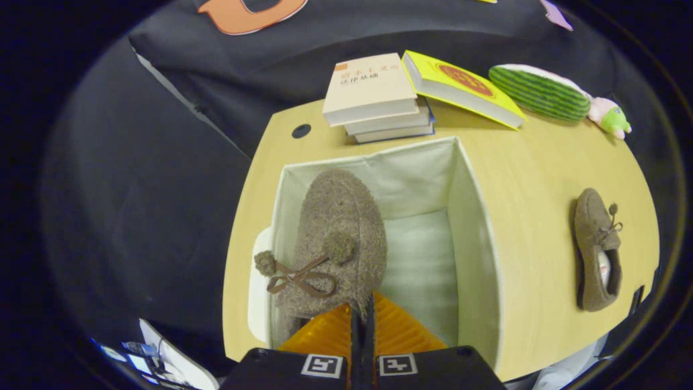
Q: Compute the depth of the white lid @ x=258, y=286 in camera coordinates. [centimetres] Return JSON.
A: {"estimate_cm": 33.5}
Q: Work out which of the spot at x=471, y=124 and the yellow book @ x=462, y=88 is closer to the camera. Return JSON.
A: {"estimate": "yellow book @ x=462, y=88"}
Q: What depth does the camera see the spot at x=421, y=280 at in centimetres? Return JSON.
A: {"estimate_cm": 26.9}
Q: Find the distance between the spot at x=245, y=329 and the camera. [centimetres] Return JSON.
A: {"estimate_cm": 29.0}
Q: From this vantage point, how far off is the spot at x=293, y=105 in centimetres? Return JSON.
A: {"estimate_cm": 66.5}
